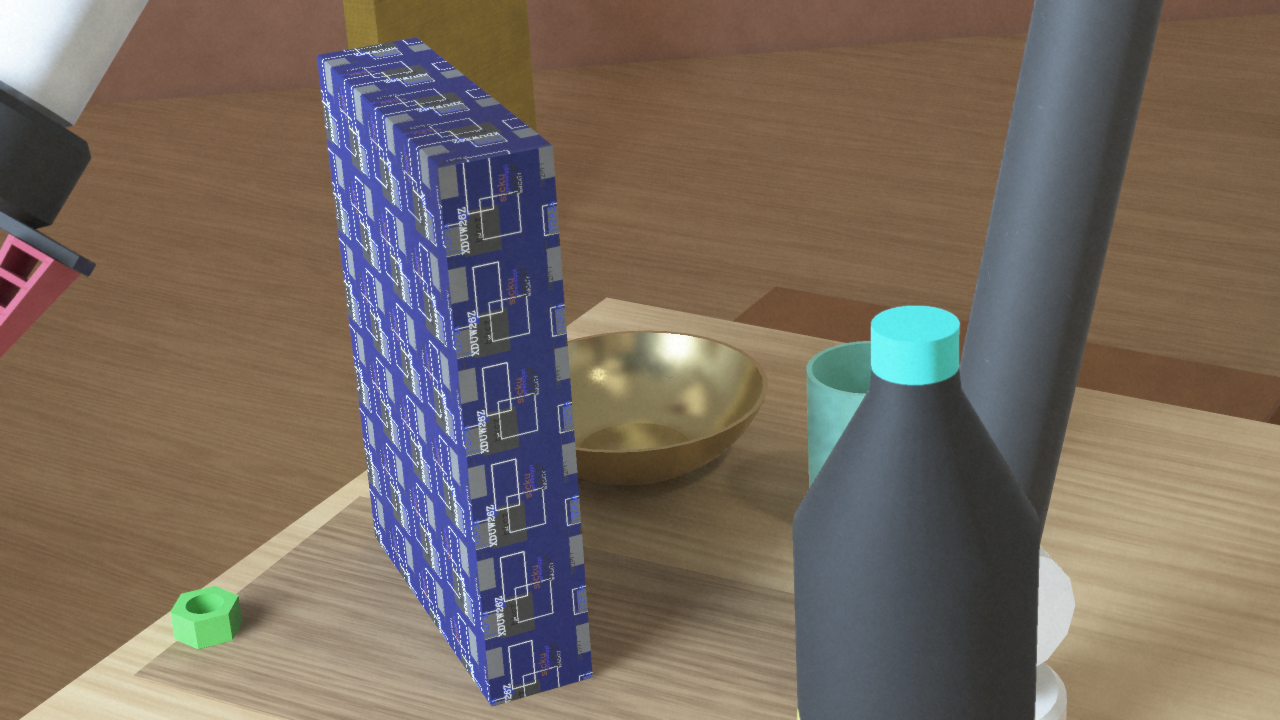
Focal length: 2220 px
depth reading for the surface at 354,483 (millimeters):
1339
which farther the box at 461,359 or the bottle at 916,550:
box
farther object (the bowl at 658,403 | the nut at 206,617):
bowl
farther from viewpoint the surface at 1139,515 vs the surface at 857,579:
surface at 1139,515
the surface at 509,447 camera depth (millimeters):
1059
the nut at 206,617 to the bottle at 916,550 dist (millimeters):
532
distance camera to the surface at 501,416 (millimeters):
1051
